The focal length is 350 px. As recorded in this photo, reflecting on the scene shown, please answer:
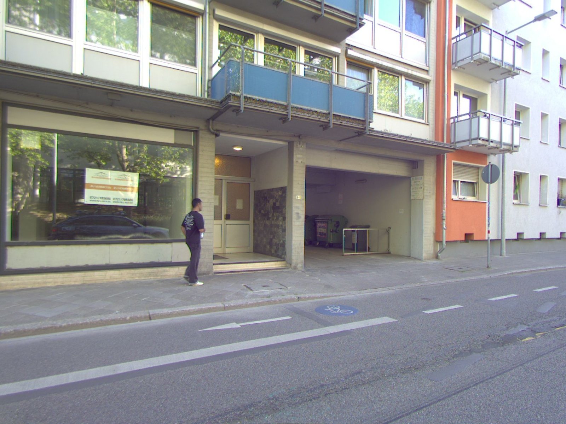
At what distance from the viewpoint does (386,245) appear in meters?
13.5

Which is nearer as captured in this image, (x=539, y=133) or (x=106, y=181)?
(x=106, y=181)

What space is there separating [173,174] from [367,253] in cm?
699

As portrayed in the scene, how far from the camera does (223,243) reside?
11.1 m

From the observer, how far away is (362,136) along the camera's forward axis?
9.98 m

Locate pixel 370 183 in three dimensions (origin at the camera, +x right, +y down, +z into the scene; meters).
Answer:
(3.65, -1.15, 14.44)

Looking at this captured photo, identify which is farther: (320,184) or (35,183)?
(320,184)

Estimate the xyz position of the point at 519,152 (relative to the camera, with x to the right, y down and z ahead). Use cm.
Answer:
(1015, -248, 1473)

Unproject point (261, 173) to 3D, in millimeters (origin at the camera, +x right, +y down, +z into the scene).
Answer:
(-674, -1175, 10985)

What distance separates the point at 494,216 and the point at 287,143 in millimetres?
9632

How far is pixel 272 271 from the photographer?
8.69 m

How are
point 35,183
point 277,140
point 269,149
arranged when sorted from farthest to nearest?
1. point 35,183
2. point 269,149
3. point 277,140

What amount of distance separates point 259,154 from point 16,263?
6.77 m

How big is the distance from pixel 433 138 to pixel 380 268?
5393 millimetres

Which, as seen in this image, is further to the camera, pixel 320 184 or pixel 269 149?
pixel 320 184

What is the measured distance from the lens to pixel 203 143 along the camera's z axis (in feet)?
27.1

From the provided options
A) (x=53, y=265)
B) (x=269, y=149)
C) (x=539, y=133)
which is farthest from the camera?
(x=539, y=133)

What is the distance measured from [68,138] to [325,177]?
35.7 feet

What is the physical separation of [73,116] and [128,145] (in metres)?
1.38

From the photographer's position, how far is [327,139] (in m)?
9.99

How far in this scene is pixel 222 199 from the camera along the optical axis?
36.4 ft

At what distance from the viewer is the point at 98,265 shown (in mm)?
7311

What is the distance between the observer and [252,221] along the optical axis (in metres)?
11.4
